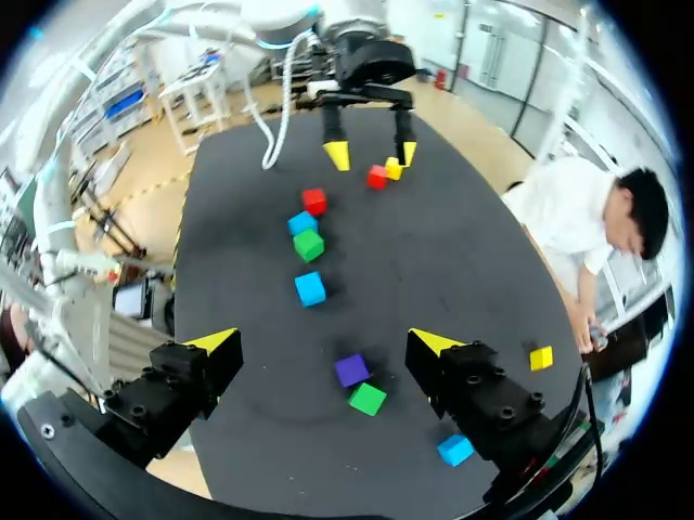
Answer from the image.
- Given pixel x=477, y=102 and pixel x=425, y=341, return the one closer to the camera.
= pixel x=425, y=341
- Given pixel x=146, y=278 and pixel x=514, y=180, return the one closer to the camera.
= pixel x=146, y=278
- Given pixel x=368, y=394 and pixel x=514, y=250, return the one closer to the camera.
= pixel x=368, y=394
